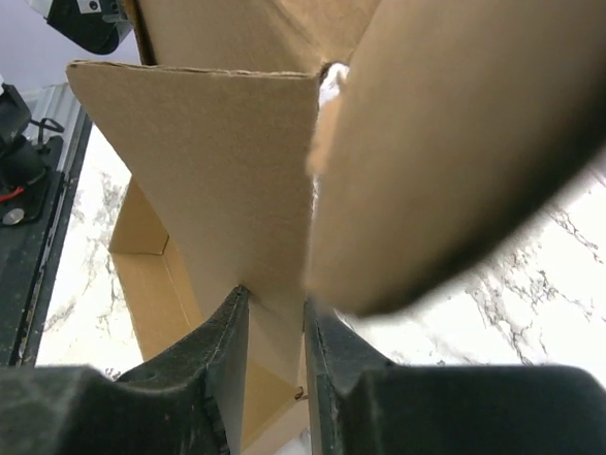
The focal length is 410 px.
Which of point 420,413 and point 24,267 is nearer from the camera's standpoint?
point 420,413

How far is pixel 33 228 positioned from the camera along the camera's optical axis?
55.9cm

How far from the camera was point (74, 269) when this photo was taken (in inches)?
19.91

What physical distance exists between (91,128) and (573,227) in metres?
0.750

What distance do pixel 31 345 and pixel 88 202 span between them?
21.9 centimetres

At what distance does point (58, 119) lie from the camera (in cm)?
73.5

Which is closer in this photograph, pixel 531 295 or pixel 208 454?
pixel 208 454

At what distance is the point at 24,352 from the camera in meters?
0.439

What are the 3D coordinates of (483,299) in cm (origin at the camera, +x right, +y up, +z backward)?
(19.2, -7.7, -42.8)

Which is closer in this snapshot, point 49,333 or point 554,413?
point 554,413

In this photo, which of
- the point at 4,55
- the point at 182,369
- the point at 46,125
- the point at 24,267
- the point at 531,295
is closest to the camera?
the point at 182,369

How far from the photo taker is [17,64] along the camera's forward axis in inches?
30.35

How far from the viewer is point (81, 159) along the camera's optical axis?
2.141ft

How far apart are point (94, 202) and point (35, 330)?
0.200 meters

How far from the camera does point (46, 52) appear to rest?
2.517ft

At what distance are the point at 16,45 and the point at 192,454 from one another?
93.8cm

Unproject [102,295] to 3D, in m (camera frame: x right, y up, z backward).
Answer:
(-0.239, -0.081, -0.476)

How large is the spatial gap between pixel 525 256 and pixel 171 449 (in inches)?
19.06

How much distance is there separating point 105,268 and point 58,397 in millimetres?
521

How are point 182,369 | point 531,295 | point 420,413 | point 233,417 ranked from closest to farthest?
point 420,413 → point 182,369 → point 233,417 → point 531,295

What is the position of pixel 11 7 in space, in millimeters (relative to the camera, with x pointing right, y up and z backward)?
(-509, 385, -701)

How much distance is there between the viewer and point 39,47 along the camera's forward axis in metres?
0.758

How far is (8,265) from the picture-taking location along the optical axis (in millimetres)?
519
